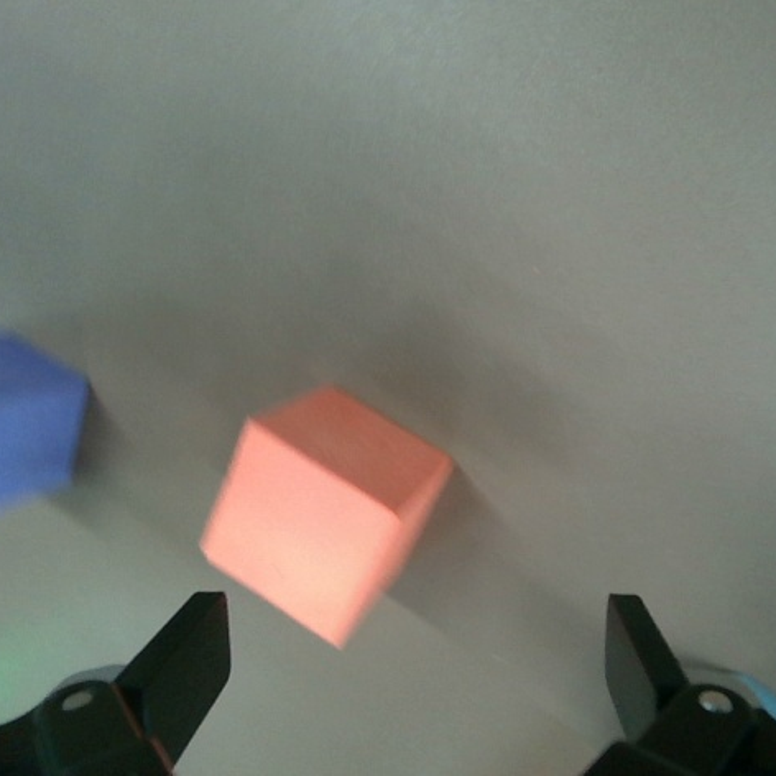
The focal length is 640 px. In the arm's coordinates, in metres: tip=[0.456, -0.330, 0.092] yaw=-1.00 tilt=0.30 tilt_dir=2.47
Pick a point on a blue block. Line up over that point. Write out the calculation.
Blue block: at (4, 405)
Where the gripper would land: (501, 496)
Offset right in the image ≈ -0.210 m
Offset up in the image ≈ 0.037 m
Image right, in the arm's axes = (cos(yaw), sin(yaw)) = (cos(-1.00), sin(-1.00)) = (0.540, -0.841)
Image up, in the arm's axes = (-sin(yaw), cos(yaw)) = (0.841, 0.540)
Move = offset right × image right + offset up × image up = -0.210 × (0.540, -0.841) + 0.037 × (0.841, 0.540) = (-0.082, 0.197) m
Target = tip + move = (0.456, -0.330) + (-0.082, 0.197) = (0.374, -0.133) m
Length of the move = √((-0.082)² + 0.197²) = 0.213 m
Lined up before moving (within 0.02 m)? 0.213 ≥ 0.02, so no
